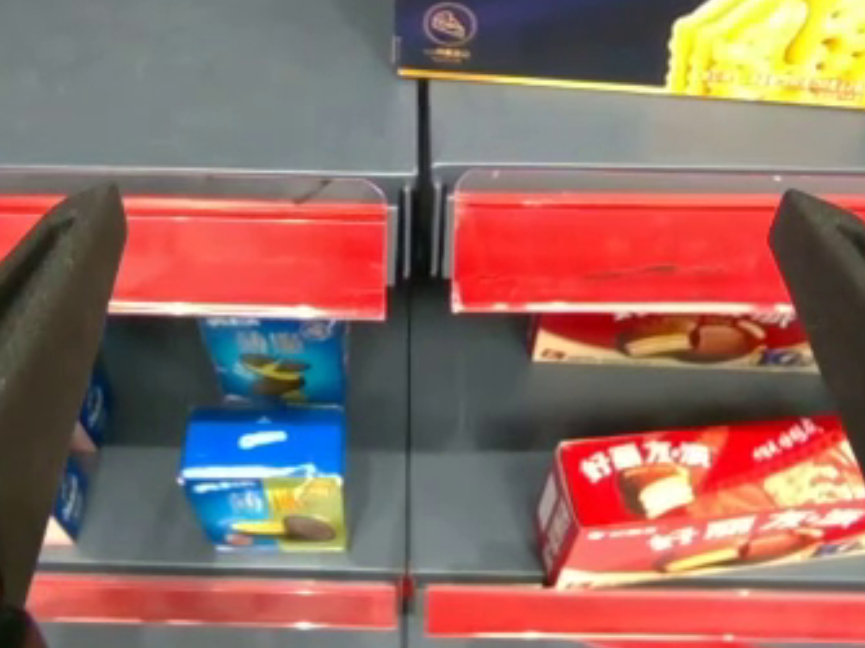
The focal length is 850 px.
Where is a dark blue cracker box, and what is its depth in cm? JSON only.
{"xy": [262, 460], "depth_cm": 50.3}
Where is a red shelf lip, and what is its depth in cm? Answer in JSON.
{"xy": [280, 256], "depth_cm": 26.5}
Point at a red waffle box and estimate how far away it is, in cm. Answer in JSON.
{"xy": [711, 499], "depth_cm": 50.4}
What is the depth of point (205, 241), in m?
0.264
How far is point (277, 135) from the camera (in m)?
0.273
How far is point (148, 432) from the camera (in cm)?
65.6
